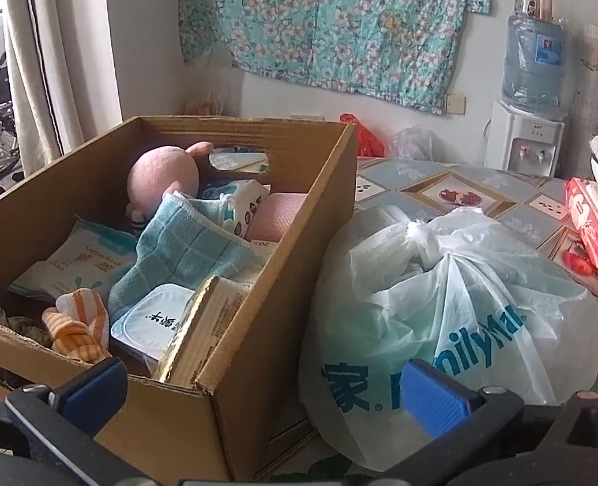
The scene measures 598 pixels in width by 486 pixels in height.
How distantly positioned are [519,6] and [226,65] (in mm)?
1421

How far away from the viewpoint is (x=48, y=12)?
4.205ft

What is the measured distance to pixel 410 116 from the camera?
1955 mm

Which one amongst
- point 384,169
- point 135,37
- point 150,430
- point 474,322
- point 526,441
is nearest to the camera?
point 526,441

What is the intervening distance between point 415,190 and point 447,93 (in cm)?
149.8

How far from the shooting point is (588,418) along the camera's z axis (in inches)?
2.88

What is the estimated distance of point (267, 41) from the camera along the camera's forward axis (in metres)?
1.886

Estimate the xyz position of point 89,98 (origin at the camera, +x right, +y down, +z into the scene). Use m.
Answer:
(-0.837, -0.599, 1.535)

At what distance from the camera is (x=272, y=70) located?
6.436ft

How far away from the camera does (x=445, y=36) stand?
1718mm

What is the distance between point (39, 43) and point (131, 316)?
1623 millimetres

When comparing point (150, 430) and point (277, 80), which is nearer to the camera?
point (150, 430)

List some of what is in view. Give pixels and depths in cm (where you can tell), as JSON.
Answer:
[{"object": "knotted white plastic bag", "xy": [448, 325], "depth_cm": 23.5}, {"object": "teal checked towel", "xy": [188, 250], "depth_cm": 37.7}, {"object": "orange striped cloth", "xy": [78, 322], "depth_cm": 27.6}, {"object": "brown cardboard box", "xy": [164, 430], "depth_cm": 16.3}, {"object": "water dispenser", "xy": [529, 100]}, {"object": "pink plush toy", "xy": [164, 172], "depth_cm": 44.7}]

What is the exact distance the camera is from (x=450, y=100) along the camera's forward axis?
6.183ft

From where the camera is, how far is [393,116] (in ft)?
6.471

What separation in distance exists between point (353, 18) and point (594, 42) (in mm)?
1136

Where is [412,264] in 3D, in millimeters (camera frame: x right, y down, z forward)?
(76, 14, 282)
